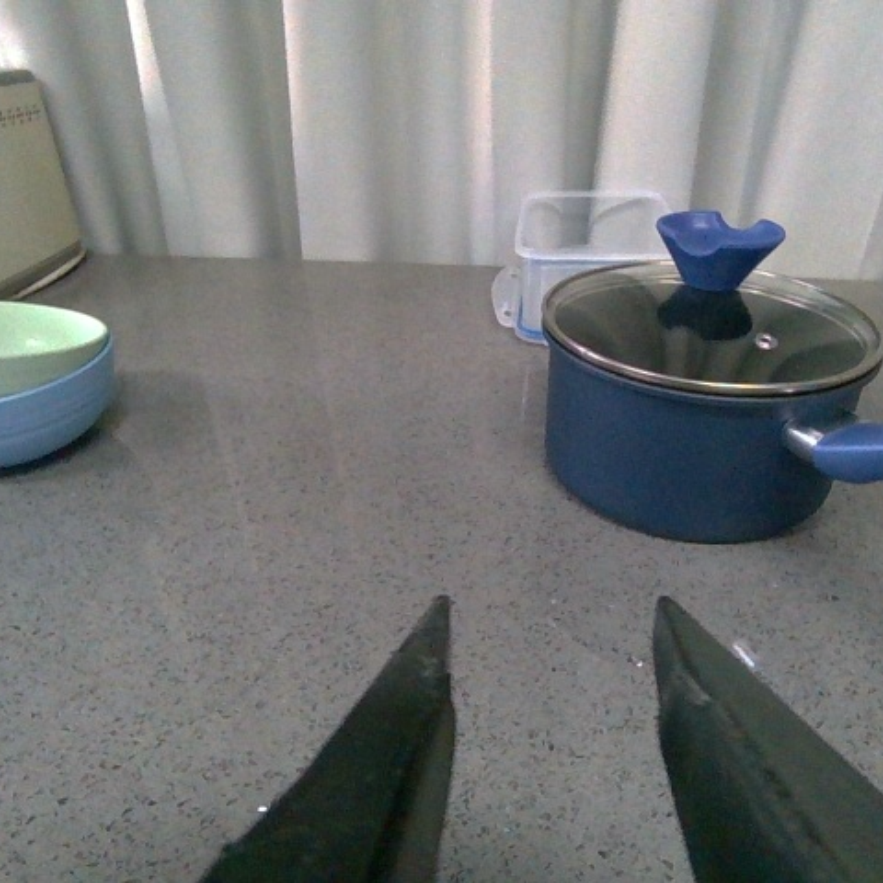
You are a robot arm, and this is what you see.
* **the blue bowl seen at (11, 431) distance to camera:** 38.5 cm
* **left or right the blue bowl seen at (11, 431):** left
